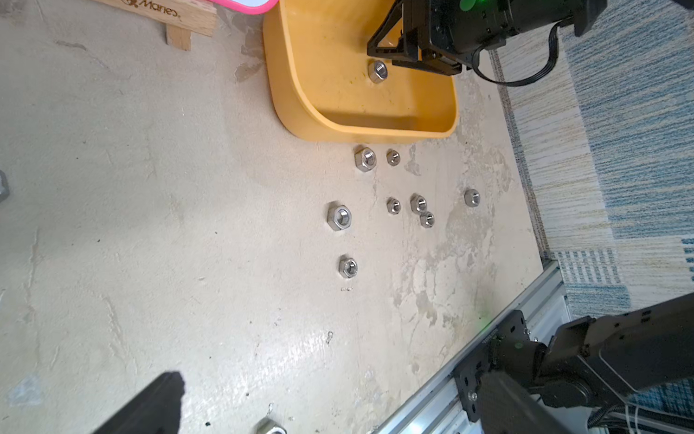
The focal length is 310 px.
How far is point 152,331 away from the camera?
0.741ft

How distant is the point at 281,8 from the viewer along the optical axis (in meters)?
0.251

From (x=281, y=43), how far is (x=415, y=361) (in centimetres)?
35.6

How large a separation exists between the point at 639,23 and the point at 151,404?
2.420 ft

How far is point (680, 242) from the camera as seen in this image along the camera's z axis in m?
0.530

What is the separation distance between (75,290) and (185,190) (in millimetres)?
96

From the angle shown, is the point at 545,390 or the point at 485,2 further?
the point at 545,390

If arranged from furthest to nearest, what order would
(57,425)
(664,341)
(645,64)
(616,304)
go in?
(616,304) > (645,64) > (664,341) > (57,425)

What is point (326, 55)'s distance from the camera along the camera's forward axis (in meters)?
0.355

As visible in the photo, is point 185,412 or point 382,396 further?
point 382,396

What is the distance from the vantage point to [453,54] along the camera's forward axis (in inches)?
12.37

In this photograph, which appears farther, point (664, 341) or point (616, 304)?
point (616, 304)

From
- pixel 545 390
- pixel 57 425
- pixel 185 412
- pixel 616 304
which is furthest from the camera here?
pixel 616 304

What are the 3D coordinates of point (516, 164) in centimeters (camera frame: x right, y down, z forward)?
(34.7, -10.2, 65.2)

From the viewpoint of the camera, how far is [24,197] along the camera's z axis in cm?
19.3

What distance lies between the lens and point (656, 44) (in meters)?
0.493

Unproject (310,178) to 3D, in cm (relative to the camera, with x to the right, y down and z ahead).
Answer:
(-4.0, -3.8, 32.7)

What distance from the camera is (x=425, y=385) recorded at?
0.391 meters

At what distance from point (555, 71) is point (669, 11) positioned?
0.493 feet

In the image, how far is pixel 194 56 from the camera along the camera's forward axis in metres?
0.269

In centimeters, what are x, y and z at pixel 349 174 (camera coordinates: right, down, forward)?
(0.2, -4.7, 36.2)

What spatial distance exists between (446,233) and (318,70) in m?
0.273
